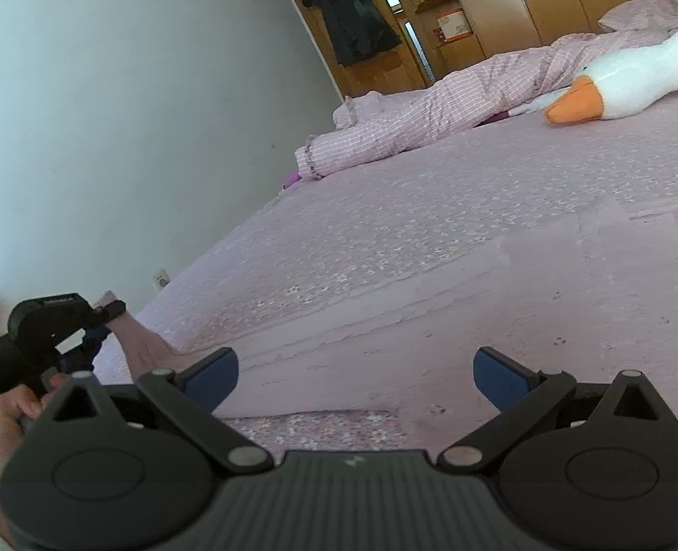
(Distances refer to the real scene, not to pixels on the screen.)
### Please give distance of the spot at (x=295, y=267) from the spot at (x=386, y=79).
approximately 302 centimeters

### Please give distance of the spot at (x=98, y=158) from the spot at (x=387, y=101).
approximately 145 centimeters

### Please give distance of the spot at (x=603, y=1) from the spot at (x=307, y=218).
approximately 258 centimeters

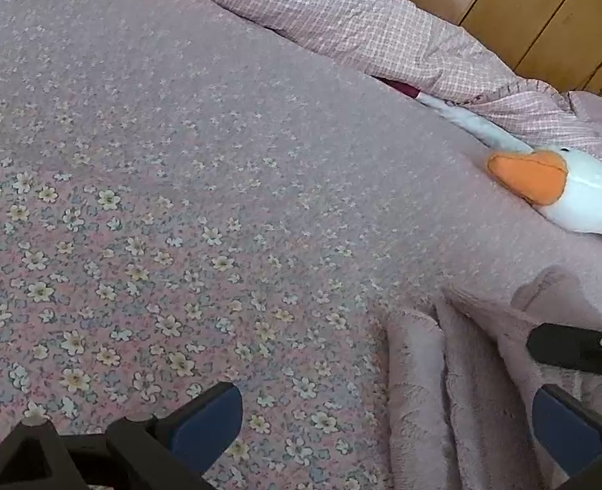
### Please give distance of the spot at (x=213, y=310) from the spot at (x=181, y=20).
approximately 46 centimeters

### Please give distance of the spot at (x=408, y=147) from the spot at (x=389, y=260).
approximately 27 centimeters

### Please give distance of the spot at (x=490, y=17) from the spot at (x=505, y=458).
approximately 260 centimeters

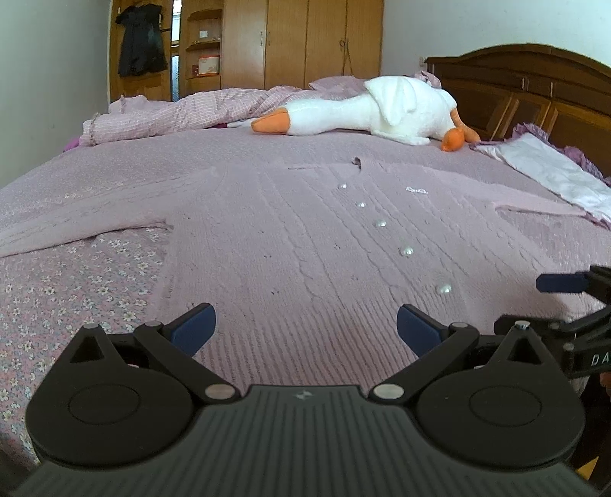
### Please give distance of the spot at (x=130, y=128) from the spot at (x=222, y=264).
approximately 90 centimeters

### Please give distance of the spot at (x=534, y=122) from the spot at (x=450, y=78).
approximately 87 centimeters

### Please give distance of the spot at (x=351, y=85) from the spot at (x=496, y=117).
approximately 82 centimeters

